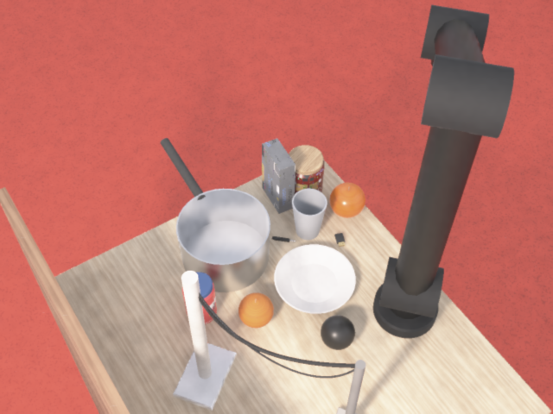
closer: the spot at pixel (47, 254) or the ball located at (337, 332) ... The ball located at (337, 332).
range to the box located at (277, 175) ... 5 feet.
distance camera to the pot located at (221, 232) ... 6 feet.
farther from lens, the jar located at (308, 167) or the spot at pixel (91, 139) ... The spot at pixel (91, 139).
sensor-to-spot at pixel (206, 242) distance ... 6 feet.
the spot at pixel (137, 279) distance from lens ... 5 feet.
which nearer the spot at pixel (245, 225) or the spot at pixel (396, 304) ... The spot at pixel (396, 304).
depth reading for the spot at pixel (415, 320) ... 5 feet.
